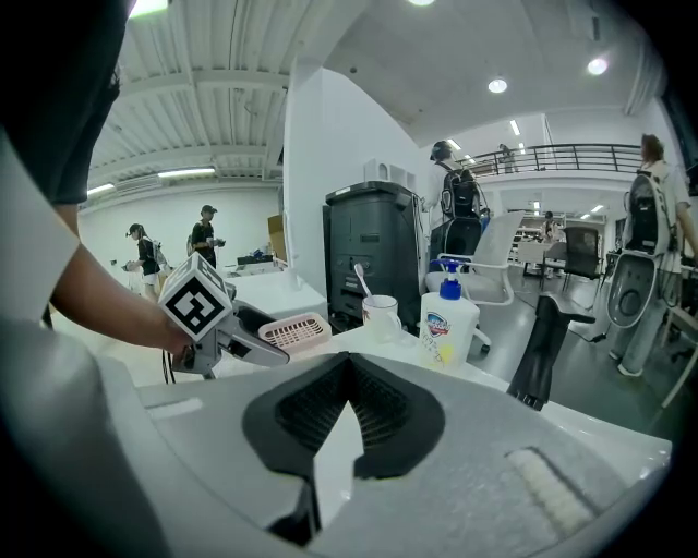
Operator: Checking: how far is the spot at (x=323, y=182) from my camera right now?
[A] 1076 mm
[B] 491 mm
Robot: A
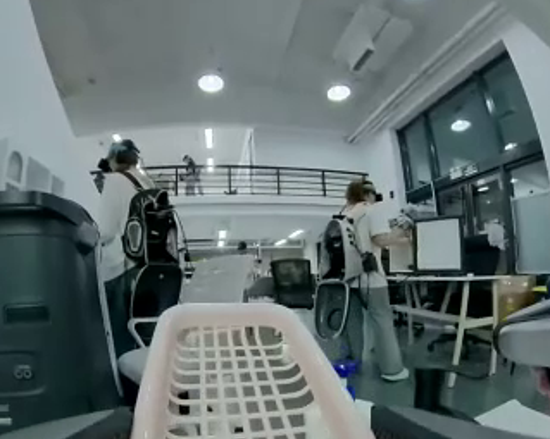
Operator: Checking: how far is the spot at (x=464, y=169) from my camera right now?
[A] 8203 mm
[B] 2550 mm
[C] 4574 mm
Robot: C
